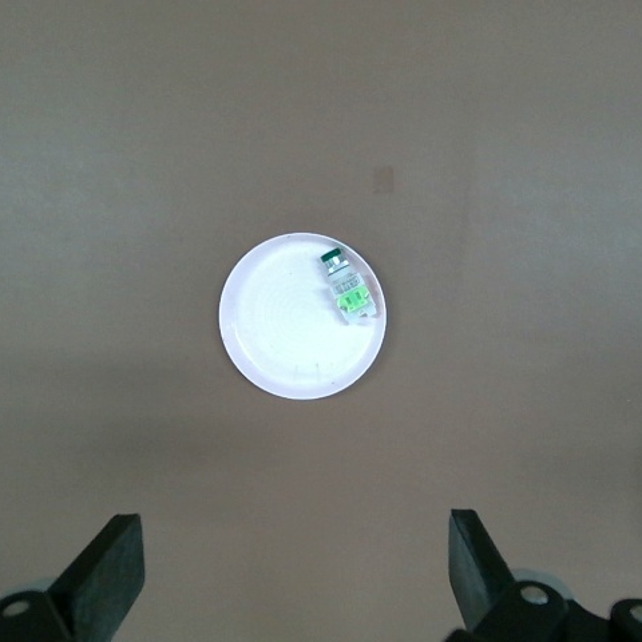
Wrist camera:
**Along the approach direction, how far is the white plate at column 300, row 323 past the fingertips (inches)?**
About 16.8 in.

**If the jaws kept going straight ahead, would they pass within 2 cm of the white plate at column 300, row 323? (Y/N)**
N.

